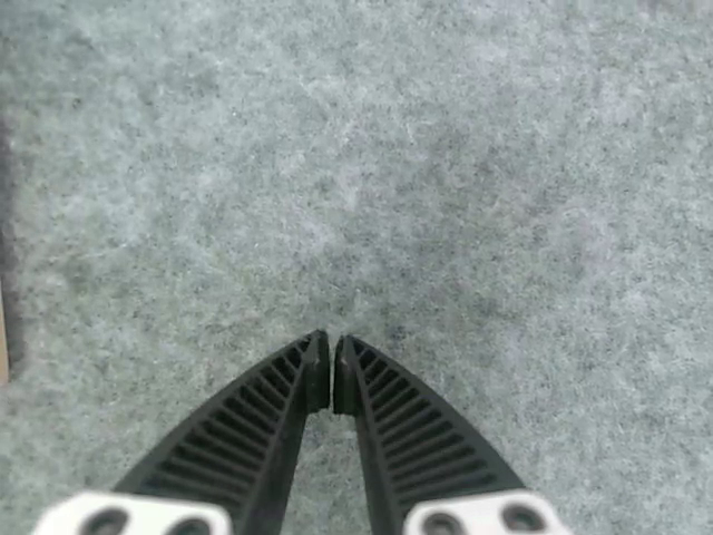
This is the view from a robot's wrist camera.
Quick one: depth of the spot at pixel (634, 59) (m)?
Maybe 0.211 metres.

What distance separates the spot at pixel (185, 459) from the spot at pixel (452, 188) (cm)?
It comes to 13.0 centimetres.

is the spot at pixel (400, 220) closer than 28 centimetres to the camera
Yes

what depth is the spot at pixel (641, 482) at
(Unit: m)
It's roughly 0.167 metres from the lens.

